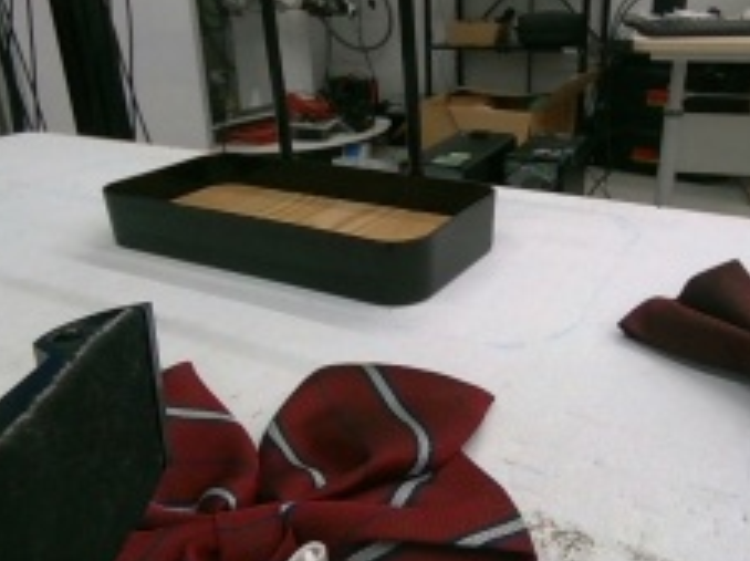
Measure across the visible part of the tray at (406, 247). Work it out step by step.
Actual size ~ 19.8 cm
Edges: (106, 200), (484, 251)
Size in the image = sqrt((484 - 106)**2 + (251 - 200)**2) = 381 px
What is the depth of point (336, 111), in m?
3.164
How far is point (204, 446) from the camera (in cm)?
21.3
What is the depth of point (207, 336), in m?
0.292
